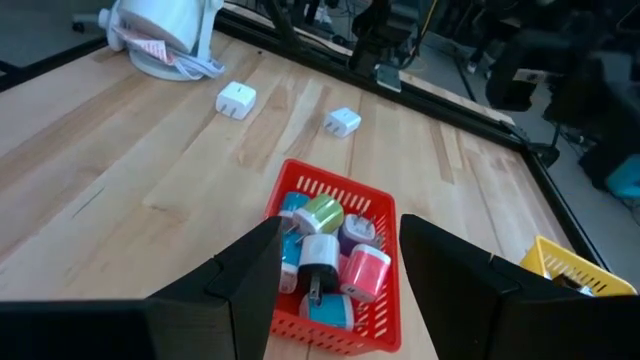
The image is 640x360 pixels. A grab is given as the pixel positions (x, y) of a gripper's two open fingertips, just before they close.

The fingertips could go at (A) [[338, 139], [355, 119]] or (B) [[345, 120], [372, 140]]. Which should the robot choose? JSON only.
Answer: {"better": "A", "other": "finger_hits_object"}

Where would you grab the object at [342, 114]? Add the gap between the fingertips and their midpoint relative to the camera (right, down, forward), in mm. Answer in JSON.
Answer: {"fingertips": [[323, 113], [360, 138]], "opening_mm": 71, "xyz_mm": [35, -77, 493]}

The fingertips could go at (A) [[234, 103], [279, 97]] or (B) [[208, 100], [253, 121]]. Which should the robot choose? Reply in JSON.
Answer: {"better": "B", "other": "finger_hits_object"}

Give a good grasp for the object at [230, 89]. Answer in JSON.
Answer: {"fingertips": [[210, 95], [262, 116]]}

